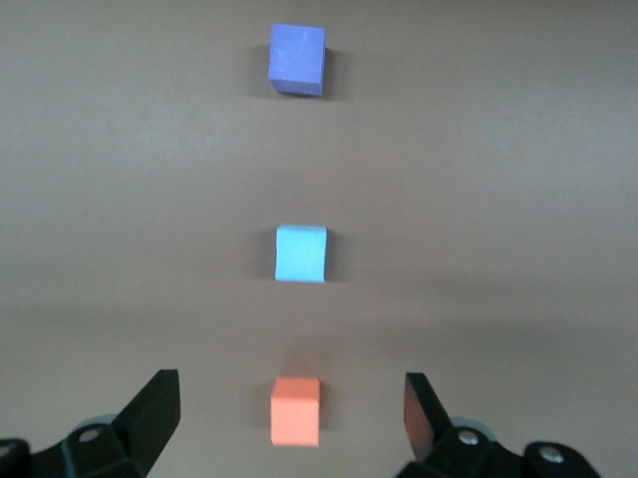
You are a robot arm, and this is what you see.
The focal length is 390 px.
Q: How far is the orange block at (295,395) displaced sideways from the gripper fingers?
[1] right by 0.8 inches
[2] left by 0.8 inches
A: 2
Q: Determine the axial distance between the fingertips and the orange block at (295,395).
[1] 33.0 inches
[2] 12.8 inches
[3] 20.6 inches
A: 2
Q: Robot self-check: advance 5.7 inches in gripper direction; still short of the blue block at (297,47)?
[1] Yes
[2] No
A: 1
Q: From the camera's perspective on the wrist, up or down to point at the blue block at (297,47)?
[1] down
[2] up
A: 2
